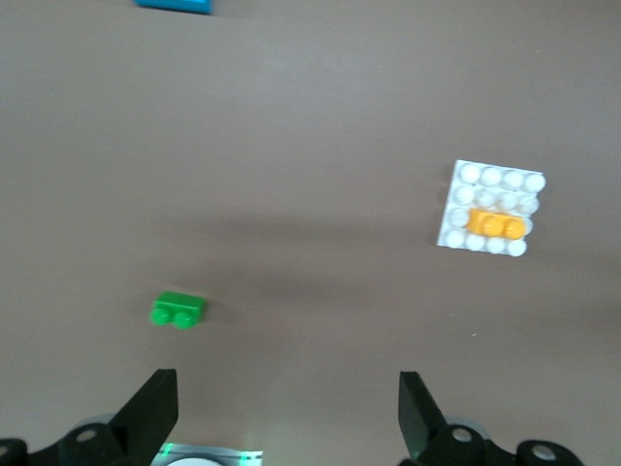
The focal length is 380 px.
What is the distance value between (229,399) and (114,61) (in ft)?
1.753

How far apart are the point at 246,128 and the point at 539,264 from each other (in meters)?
0.488

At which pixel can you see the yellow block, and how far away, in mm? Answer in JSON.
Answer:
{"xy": [495, 224], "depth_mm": 533}

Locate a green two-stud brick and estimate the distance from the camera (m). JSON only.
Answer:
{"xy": [179, 309], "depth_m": 0.540}

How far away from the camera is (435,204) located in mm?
553

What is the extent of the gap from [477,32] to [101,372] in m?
0.756

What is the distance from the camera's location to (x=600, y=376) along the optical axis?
63.6cm

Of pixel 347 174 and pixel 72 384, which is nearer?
pixel 347 174

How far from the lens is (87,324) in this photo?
58.5 cm

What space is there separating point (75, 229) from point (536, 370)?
76.6cm

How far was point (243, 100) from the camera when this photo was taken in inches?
19.96

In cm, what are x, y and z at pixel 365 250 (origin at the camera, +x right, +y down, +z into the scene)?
(7.8, 2.1, 56.7)

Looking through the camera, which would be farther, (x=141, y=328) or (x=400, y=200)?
(x=141, y=328)

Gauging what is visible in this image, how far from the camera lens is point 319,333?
1.969 ft

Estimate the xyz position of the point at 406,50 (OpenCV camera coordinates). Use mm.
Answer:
(123, -248, 497)

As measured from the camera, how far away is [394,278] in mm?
580

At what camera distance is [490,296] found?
0.593 metres

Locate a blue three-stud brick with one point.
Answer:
[173, 5]

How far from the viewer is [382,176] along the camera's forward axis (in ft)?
1.770
